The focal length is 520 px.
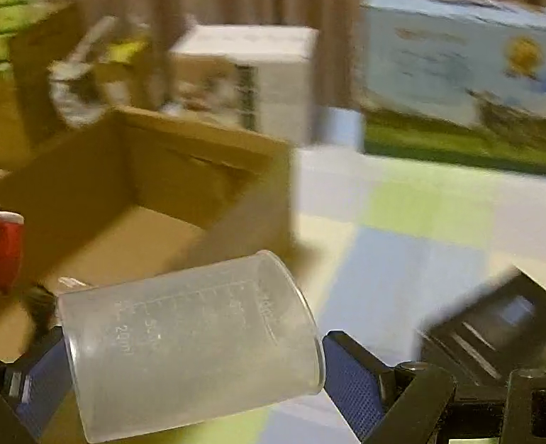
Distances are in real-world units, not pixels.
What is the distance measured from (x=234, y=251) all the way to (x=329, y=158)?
328mm

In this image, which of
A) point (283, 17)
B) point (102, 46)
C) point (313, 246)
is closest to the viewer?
point (313, 246)

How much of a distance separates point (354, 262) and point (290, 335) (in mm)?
402

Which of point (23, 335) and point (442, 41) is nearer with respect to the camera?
point (23, 335)

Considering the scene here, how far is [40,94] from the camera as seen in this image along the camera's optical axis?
4.031 feet

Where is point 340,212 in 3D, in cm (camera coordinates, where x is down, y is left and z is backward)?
(-1.1, -7.6, -60.1)

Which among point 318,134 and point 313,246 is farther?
point 318,134

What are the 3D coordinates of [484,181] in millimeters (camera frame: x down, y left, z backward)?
(-50, -275, -647)

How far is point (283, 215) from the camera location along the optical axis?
1.608 ft

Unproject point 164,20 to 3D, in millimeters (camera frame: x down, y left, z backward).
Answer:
(-711, 366, -1746)

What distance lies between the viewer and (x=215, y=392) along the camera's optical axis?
132 millimetres

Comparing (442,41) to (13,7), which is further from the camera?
(13,7)

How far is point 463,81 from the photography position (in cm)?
60.9

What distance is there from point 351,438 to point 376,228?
0.263 metres

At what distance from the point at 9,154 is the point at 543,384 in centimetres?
137.0

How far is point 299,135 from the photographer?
0.711 meters

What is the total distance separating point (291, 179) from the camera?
18.99 inches

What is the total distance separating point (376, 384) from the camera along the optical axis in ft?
0.340

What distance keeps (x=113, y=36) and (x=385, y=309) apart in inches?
43.70

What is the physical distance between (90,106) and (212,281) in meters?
1.207

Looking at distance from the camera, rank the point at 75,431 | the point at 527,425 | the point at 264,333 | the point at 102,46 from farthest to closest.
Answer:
the point at 102,46 > the point at 75,431 > the point at 264,333 > the point at 527,425

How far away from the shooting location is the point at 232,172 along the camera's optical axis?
51.1 cm

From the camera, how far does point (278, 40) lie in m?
0.699
